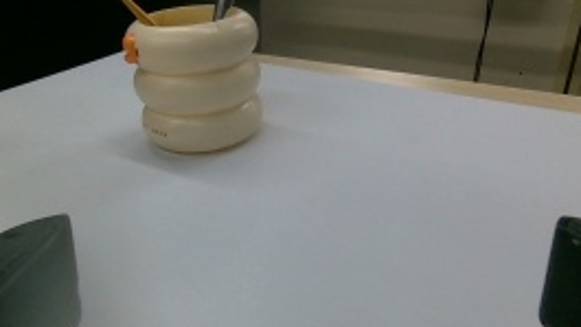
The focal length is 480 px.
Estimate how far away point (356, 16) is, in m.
1.59
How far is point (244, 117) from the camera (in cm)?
38.2
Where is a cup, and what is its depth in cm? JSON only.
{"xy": [196, 80], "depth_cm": 34.8}
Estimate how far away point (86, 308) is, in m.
0.24
